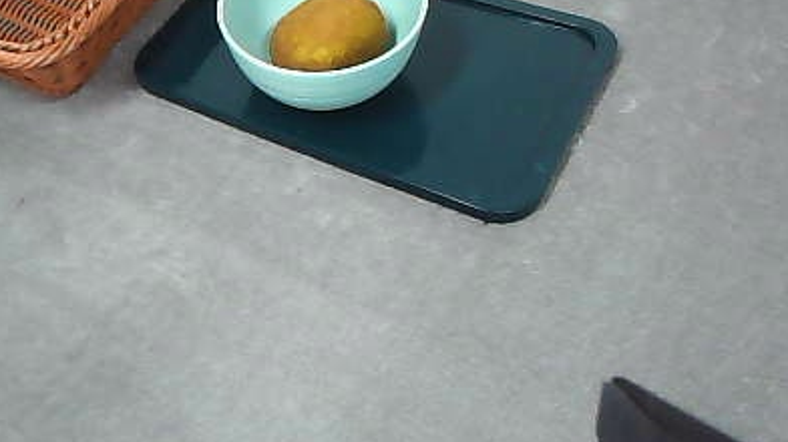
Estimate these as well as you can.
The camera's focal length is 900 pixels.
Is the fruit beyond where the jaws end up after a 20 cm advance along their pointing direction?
yep
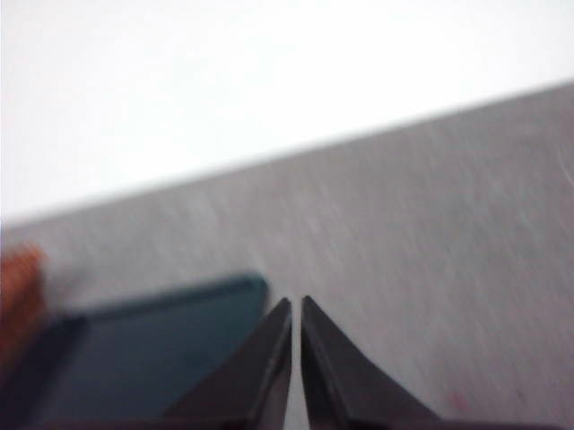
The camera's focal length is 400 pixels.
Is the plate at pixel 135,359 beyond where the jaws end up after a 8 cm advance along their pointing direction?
yep
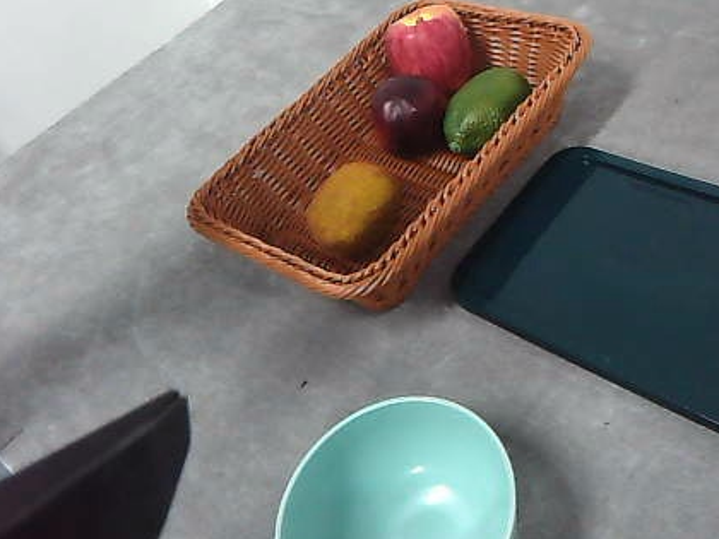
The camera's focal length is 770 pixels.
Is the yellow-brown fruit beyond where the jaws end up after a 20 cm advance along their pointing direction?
yep
